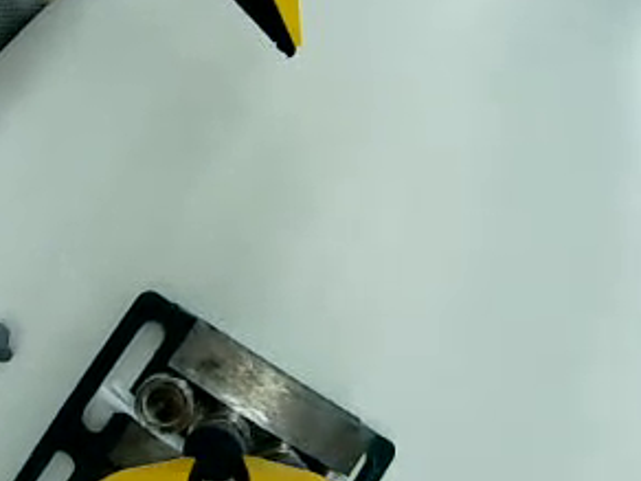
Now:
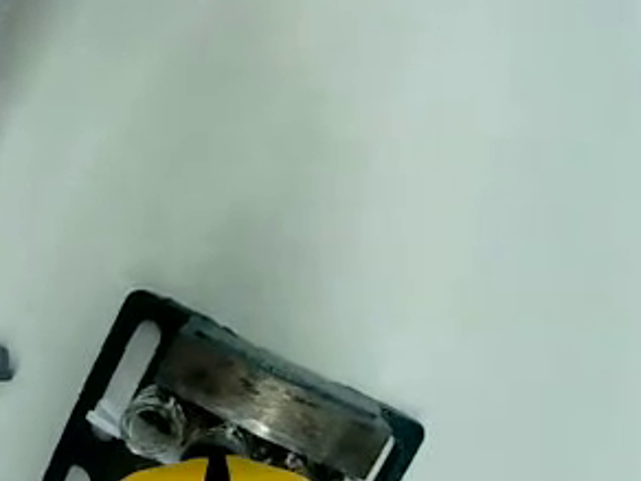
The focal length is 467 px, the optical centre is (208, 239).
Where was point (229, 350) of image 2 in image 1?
[237, 345]
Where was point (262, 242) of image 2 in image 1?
[263, 262]
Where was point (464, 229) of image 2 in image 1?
[438, 272]
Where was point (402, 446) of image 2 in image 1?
[375, 459]
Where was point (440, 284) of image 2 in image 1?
[414, 317]
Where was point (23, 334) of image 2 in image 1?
[23, 320]
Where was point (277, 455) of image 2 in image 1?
[273, 445]
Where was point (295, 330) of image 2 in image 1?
[284, 344]
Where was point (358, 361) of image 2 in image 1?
[338, 377]
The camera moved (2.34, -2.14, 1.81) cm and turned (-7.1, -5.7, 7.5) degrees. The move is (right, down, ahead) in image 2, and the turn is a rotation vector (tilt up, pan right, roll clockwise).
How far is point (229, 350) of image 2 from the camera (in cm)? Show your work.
Match in image 1: (237, 345)
Lens distortion: small
Corrected for the turn = (237, 345) rotated by (7.1, 5.7, -7.5) degrees = (293, 279)
Parallax in y = 279 − 350 = -71 px
Pixels from centre = 279 − 239 = 40 px
Depth = (focal length × move down − pixels from centre × move ahead) ÷ parallax = (467 × (-2.14) − 40 × 1.81) ÷ (-71) = (-999.38 − 72.4) ÷ (-71) = -1071.78 ÷ (-71) = 15.1 cm
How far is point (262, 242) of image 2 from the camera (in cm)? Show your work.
Match in image 1: (263, 262)
Lens distortion: small
Corrected for the turn = (263, 262) rotated by (7.1, 5.7, -7.5) degrees = (310, 193)
Parallax in y = 193 − 242 = -49 px
Pixels from centre = 193 − 239 = -46 px
Depth = (focal length × move down − pixels from centre × move ahead) ÷ parallax = (467 × (-2.14) − (-46) × 1.81) ÷ (-49) = (-999.38 − (-83.26)) ÷ (-49) = -916.12 ÷ (-49) = 18.7 cm
